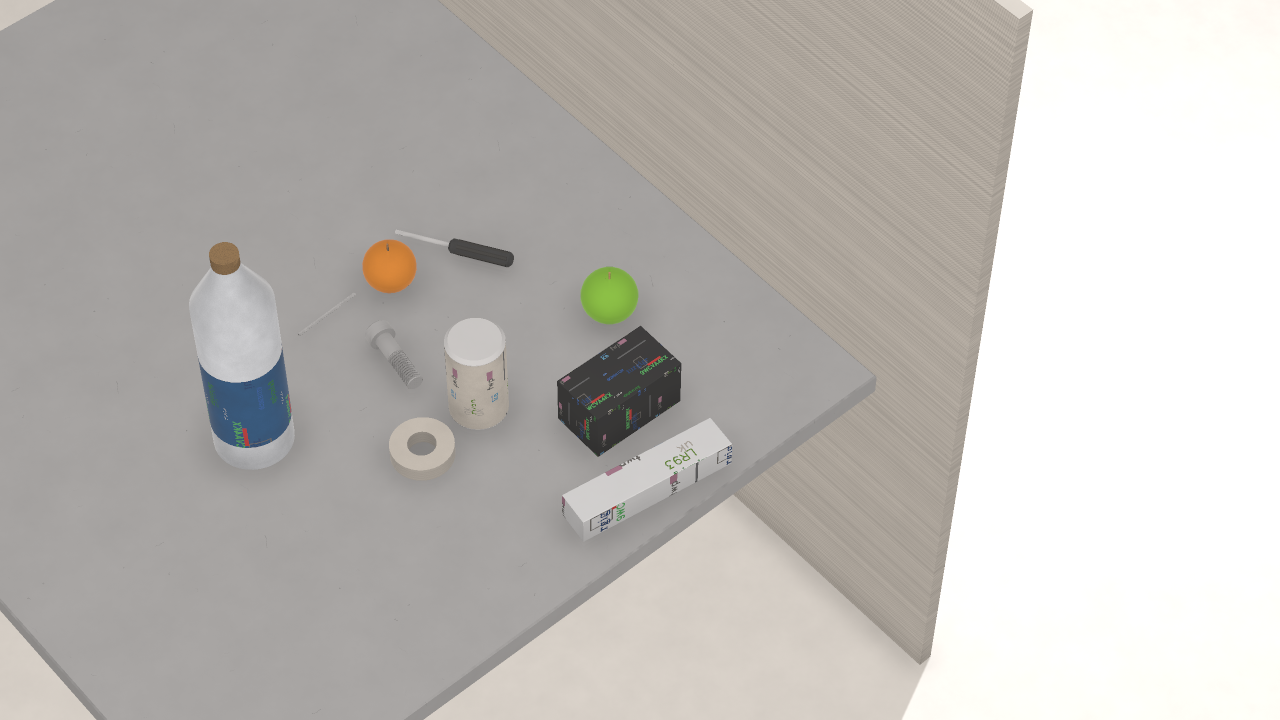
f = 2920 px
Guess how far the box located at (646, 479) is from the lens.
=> 3.10 metres
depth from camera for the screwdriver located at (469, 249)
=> 3.32 metres
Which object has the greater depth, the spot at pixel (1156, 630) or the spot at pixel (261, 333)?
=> the spot at pixel (1156, 630)
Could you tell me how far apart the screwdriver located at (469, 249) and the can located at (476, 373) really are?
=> 0.26 metres
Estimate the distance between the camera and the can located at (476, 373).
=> 3.10 metres
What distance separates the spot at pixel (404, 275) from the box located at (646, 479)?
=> 0.39 metres
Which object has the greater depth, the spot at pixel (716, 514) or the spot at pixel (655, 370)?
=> the spot at pixel (716, 514)
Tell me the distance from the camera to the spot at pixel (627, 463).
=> 3.11 metres
